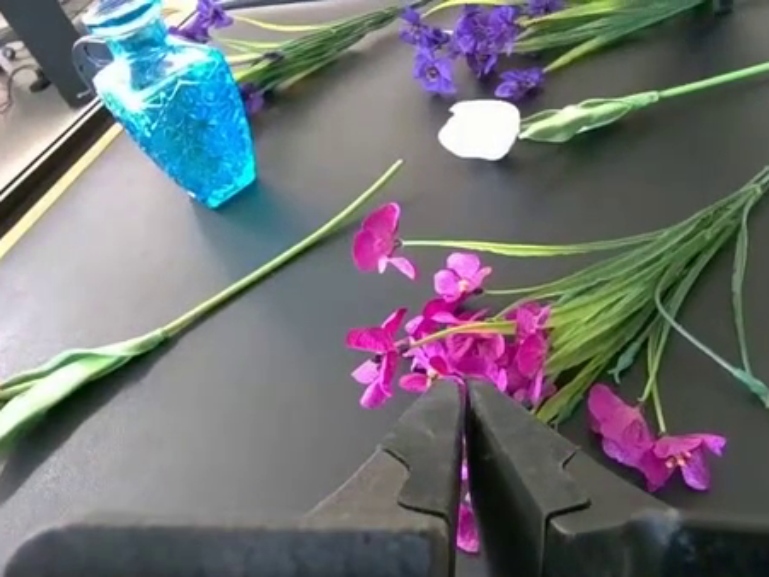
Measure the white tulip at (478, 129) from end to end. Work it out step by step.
Real size ≈ 5.0 cm
Edges: (440, 129), (519, 129)
Size in pixels = 519 - 440 = 79 px
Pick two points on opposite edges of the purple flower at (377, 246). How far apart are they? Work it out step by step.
Real size ≈ 2.1 cm
Edges: (353, 253), (398, 241)
Size in pixels = √((398 - 353)² + (253 - 241)²) = 47 px
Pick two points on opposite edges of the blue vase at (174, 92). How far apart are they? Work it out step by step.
Real size ≈ 7.8 cm
Edges: (128, 133), (219, 53)
Size in pixels = √((219 - 128)² + (133 - 53)²) = 121 px
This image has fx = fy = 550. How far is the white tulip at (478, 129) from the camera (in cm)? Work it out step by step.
Distance from the camera = focal length · real size / size in pixels = 550 · 5.0 / 79 = 34.8 cm
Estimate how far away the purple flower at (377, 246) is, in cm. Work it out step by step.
Distance from the camera = focal length · real size / size in pixels = 550 · 2.1 / 47 = 24.6 cm
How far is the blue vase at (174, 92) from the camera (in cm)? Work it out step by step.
Distance from the camera = focal length · real size / size in pixels = 550 · 7.8 / 121 = 35.5 cm
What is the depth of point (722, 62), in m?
0.39
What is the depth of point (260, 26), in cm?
61.5
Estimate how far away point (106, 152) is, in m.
0.51
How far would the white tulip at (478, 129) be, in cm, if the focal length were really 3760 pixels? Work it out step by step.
Distance from the camera = focal length · real size / size in pixels = 3760 · 5.0 / 79 = 238.0 cm
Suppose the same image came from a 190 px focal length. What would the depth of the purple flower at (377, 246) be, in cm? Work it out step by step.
Distance from the camera = focal length · real size / size in pixels = 190 · 2.1 / 47 = 8.5 cm
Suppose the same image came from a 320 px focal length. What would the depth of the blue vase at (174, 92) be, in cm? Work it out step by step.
Distance from the camera = focal length · real size / size in pixels = 320 · 7.8 / 121 = 20.6 cm
